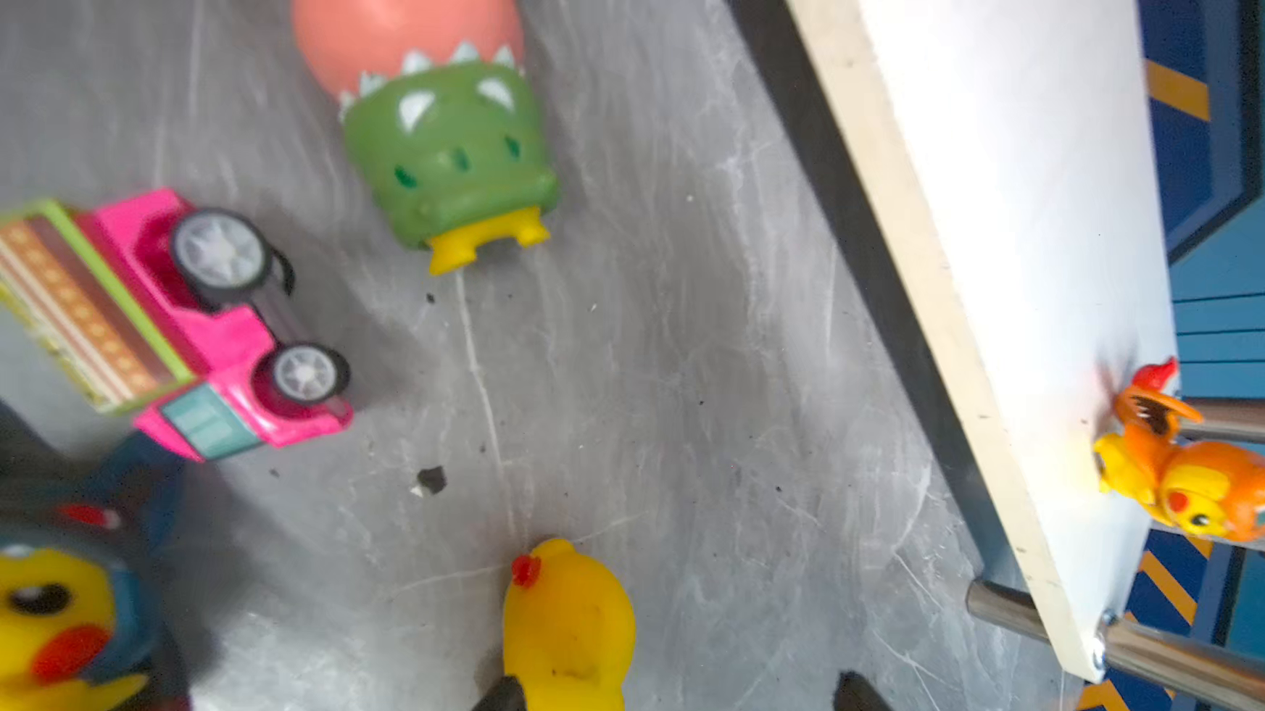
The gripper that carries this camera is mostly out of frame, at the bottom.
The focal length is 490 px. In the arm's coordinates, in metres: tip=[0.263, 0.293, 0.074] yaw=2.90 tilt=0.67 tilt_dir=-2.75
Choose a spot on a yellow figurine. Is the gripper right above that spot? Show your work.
Yellow figurine: pixel (568, 655)
Spot straight below the gripper: (592, 614)
Error right in the image ≈ -0.006 m
Error up in the image ≈ -0.008 m
Image right, in the arm's axes = (cos(yaw), sin(yaw)) = (cos(2.90), sin(2.90)) = (-0.971, 0.239)
Image up, in the arm's axes = (-sin(yaw), cos(yaw)) = (-0.239, -0.971)
Move = error right × image right + error up × image up = -0.006 × (-0.971, 0.239) + (-0.008) × (-0.239, -0.971) = (0.008, 0.006) m
New position = tip + move = (0.263, 0.293) + (0.008, 0.006) = (0.271, 0.299) m
Distance to move = √(0.008² + 0.006²) = 0.010 m
Lined up (within 0.02 m)? 0.010 < 0.02, so yes
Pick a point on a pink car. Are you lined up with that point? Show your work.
Pink car: pixel (217, 332)
Spot straight below the gripper: (592, 614)
Error right in the image ≈ -0.068 m
Error up in the image ≈ 0.066 m
Image right, in the arm's axes = (cos(yaw), sin(yaw)) = (cos(2.90), sin(2.90)) = (-0.971, 0.239)
Image up, in the arm's axes = (-sin(yaw), cos(yaw)) = (-0.239, -0.971)
Move = error right × image right + error up × image up = -0.068 × (-0.971, 0.239) + 0.066 × (-0.239, -0.971) = (0.050, -0.080) m
New position = tip + move = (0.263, 0.293) + (0.050, -0.080) = (0.313, 0.213) m
Distance to move = √(0.050² + (-0.080)²) = 0.094 m
Lined up (within 0.02 m)? 0.094 ≥ 0.02, so no
